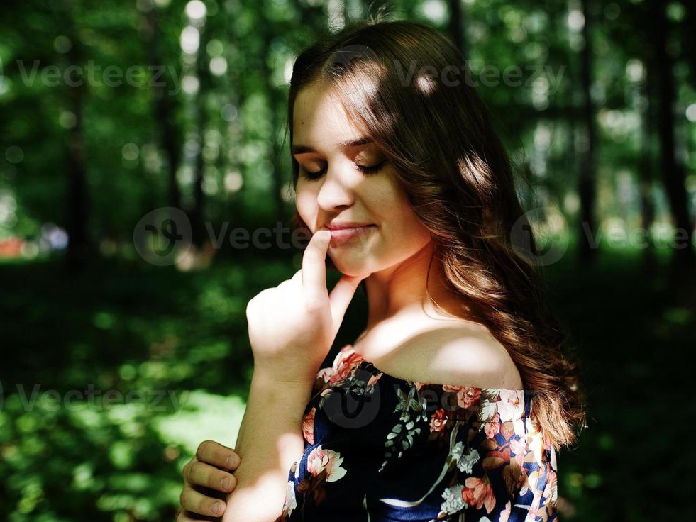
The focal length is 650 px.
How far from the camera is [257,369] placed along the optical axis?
1.22 m

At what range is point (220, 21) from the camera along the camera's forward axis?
20430 millimetres

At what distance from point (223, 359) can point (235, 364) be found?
285mm

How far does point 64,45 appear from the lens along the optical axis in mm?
14577

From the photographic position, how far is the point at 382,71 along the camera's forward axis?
131 centimetres

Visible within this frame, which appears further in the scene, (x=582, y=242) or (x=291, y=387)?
(x=582, y=242)

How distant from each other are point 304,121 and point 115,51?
20084 mm

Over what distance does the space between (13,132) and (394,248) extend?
72.8ft

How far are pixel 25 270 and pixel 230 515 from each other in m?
22.4

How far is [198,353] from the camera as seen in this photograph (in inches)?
355

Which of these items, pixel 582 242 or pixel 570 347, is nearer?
pixel 570 347

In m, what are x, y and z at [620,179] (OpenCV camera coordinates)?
(17.67, -5.27, 40.88)

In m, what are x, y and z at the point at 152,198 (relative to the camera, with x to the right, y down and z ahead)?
(-8.36, -2.71, 28.86)

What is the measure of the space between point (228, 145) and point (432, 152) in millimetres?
25928

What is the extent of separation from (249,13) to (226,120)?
488 cm

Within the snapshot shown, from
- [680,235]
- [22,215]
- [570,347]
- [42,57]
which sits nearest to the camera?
[570,347]

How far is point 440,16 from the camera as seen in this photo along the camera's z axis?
64.6 feet

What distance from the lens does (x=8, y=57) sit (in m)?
14.9

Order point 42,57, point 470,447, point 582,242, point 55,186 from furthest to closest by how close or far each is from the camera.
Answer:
point 55,186
point 582,242
point 42,57
point 470,447

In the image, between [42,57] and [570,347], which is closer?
[570,347]

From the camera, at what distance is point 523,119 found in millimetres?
11465

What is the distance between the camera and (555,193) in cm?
1746

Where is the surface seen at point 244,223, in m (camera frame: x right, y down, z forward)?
(-3.73, -1.36, 24.06)
